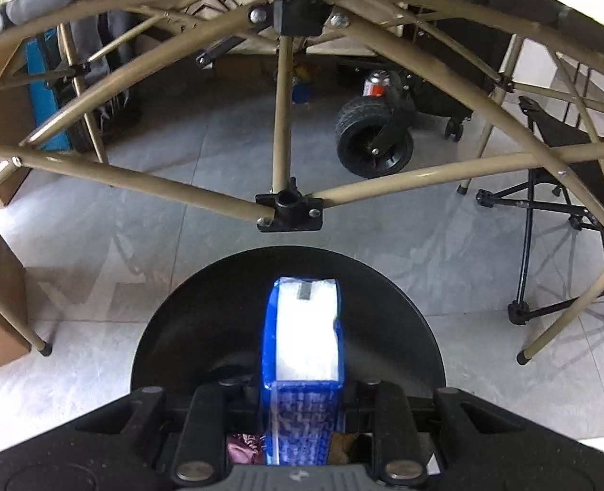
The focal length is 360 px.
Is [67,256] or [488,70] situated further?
[67,256]

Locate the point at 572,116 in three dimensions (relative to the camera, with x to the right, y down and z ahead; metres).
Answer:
(1.099, -0.563, 1.082)

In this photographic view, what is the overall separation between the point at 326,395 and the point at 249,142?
82.9 centimetres

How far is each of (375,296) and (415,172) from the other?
4.11 inches

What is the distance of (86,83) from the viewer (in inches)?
22.91

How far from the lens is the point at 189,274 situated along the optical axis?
0.59 m

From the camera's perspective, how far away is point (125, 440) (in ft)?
0.20

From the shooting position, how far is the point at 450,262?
0.64 metres

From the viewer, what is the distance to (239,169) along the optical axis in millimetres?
783

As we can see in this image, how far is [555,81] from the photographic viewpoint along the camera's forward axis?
1.13 metres

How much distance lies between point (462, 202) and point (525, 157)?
57.3 centimetres

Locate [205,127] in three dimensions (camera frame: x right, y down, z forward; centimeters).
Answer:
(-25.8, -32.0, 90.0)

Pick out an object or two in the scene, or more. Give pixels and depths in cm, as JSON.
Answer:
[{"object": "black bin", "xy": [189, 323], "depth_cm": 27.9}, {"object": "blue carton", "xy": [303, 333], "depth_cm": 10.5}, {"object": "wagon wheel", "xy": [373, 146], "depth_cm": 71.0}, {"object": "pink wrapper", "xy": [244, 452], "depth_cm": 30.8}]

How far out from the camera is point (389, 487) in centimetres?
5.2

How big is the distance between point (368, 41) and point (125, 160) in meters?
0.81

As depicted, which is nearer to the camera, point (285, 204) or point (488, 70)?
point (285, 204)

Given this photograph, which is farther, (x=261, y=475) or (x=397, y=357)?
(x=397, y=357)

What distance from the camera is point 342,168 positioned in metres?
0.80
